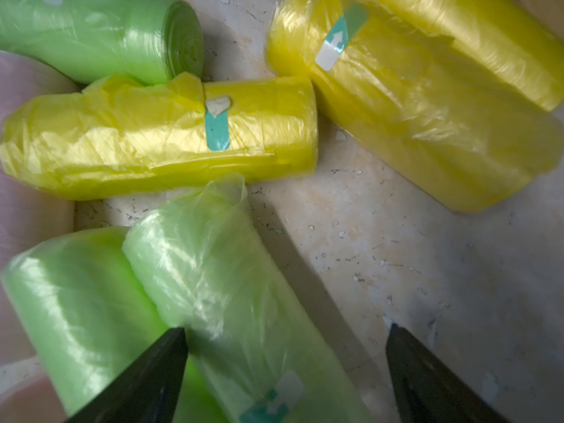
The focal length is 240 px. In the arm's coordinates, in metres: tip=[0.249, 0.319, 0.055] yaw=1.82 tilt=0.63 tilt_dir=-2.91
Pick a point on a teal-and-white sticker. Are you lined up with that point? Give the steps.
Teal-and-white sticker: at (355, 16)
Going straight down, the gripper lands at: (281, 340)
Offset right in the image ≈ 0.032 m
Offset up in the image ≈ 0.130 m
Image right, in the arm's axes = (cos(yaw), sin(yaw)) = (cos(1.82), sin(1.82)) = (-0.247, 0.969)
Image up, in the arm's axes = (-sin(yaw), cos(yaw)) = (-0.969, -0.247)
Move = offset right · image right + offset up · image up = 0.032 · (-0.247, 0.969) + 0.130 · (-0.969, -0.247) = (-0.134, -0.001) m
Target = tip + move = (0.249, 0.319) + (-0.134, -0.001) = (0.115, 0.318) m
Length of the move = √((-0.134)² + (-0.001)²) = 0.134 m
Lined up (within 0.02 m)? 0.134 ≥ 0.02, so no
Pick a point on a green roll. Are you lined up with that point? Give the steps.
Green roll: at (84, 307)
Going straight down, the gripper lands at: (281, 340)
Offset right in the image ≈ -0.078 m
Offset up in the image ≈ 0.013 m
Image right, in the arm's axes = (cos(yaw), sin(yaw)) = (cos(1.82), sin(1.82)) = (-0.247, 0.969)
Image up, in the arm's axes = (-sin(yaw), cos(yaw)) = (-0.969, -0.247)
Move = offset right · image right + offset up · image up = -0.078 · (-0.247, 0.969) + 0.013 · (-0.969, -0.247) = (0.007, -0.079) m
Target = tip + move = (0.249, 0.319) + (0.007, -0.079) = (0.256, 0.240) m
Length of the move = √(0.007² + (-0.079)²) = 0.079 m
Lined up (within 0.02 m)? 0.079 ≥ 0.02, so no
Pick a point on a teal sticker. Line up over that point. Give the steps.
Teal sticker: at (216, 124)
Going straight down, the gripper lands at: (281, 340)
Offset right in the image ≈ -0.029 m
Offset up in the image ≈ 0.084 m
Image right, in the arm's axes = (cos(yaw), sin(yaw)) = (cos(1.82), sin(1.82)) = (-0.247, 0.969)
Image up, in the arm's axes = (-sin(yaw), cos(yaw)) = (-0.969, -0.247)
Move = offset right · image right + offset up · image up = -0.029 · (-0.247, 0.969) + 0.084 · (-0.969, -0.247) = (-0.074, -0.049) m
Target = tip + move = (0.249, 0.319) + (-0.074, -0.049) = (0.175, 0.270) m
Length of the move = √((-0.074)² + (-0.049)²) = 0.089 m
Lined up before the move (within 0.02 m)? 0.089 ≥ 0.02, so no
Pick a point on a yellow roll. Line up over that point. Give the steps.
Yellow roll: at (112, 140)
Going straight down, the gripper lands at: (281, 340)
Offset right in the image ≈ -0.073 m
Offset up in the image ≈ 0.076 m
Image right, in the arm's axes = (cos(yaw), sin(yaw)) = (cos(1.82), sin(1.82)) = (-0.247, 0.969)
Image up, in the arm's axes = (-sin(yaw), cos(yaw)) = (-0.969, -0.247)
Move = offset right · image right + offset up · image up = -0.073 · (-0.247, 0.969) + 0.076 · (-0.969, -0.247) = (-0.056, -0.090) m
Target = tip + move = (0.249, 0.319) + (-0.056, -0.090) = (0.193, 0.229) m
Length of the move = √((-0.056)² + (-0.090)²) = 0.106 m
Lined up before the move (within 0.02 m)? 0.106 ≥ 0.02, so no
